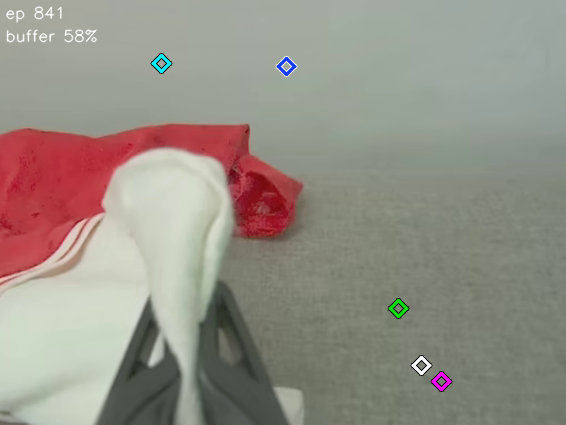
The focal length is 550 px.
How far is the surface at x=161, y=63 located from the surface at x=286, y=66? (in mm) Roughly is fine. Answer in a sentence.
Taking depth into account, the surface at x=161, y=63 and the surface at x=286, y=66 are 93mm apart.

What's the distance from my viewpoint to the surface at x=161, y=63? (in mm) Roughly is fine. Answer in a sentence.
The range from the camera to the surface at x=161, y=63 is 407mm.

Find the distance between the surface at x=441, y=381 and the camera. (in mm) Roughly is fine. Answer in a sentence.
The surface at x=441, y=381 has a depth from the camera of 206mm.

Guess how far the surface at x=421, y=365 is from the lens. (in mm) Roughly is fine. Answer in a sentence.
Relative to the camera, the surface at x=421, y=365 sits at a depth of 211mm.

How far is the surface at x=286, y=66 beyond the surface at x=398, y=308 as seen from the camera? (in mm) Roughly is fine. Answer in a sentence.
The distance from the camera to the surface at x=286, y=66 exceeds that to the surface at x=398, y=308 by 181mm.

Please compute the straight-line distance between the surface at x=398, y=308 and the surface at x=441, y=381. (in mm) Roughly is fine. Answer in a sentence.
The surface at x=398, y=308 and the surface at x=441, y=381 sit about 36mm from each other.

